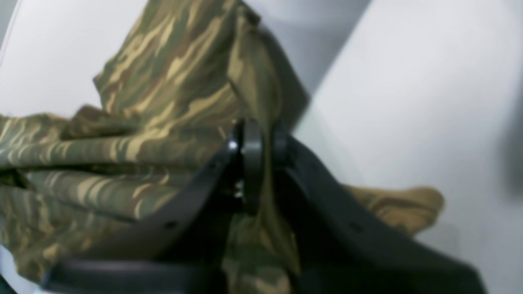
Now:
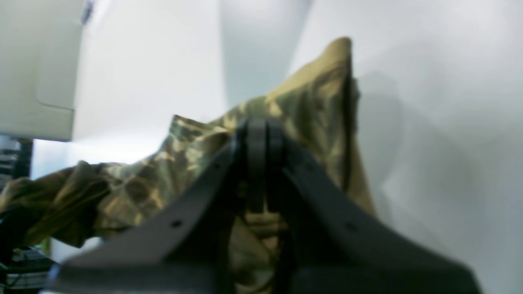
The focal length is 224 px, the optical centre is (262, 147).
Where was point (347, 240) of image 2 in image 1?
on the gripper
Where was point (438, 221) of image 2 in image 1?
out of view
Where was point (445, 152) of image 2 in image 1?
out of view
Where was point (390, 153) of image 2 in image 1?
out of view
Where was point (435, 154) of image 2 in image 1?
out of view
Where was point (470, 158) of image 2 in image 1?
out of view
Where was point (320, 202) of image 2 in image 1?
on the gripper
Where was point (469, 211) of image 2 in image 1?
out of view
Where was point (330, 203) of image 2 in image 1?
on the gripper
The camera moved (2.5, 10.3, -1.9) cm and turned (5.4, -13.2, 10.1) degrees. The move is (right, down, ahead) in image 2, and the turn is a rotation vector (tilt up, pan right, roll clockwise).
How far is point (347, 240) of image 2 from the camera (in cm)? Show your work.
Match in image 1: it moves with the camera, so can't triangulate
Estimated depth ≈ 5.3 cm
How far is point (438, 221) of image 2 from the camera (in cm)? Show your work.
Match in image 1: out of view, so can't triangulate
Estimated depth ≈ 12.7 cm
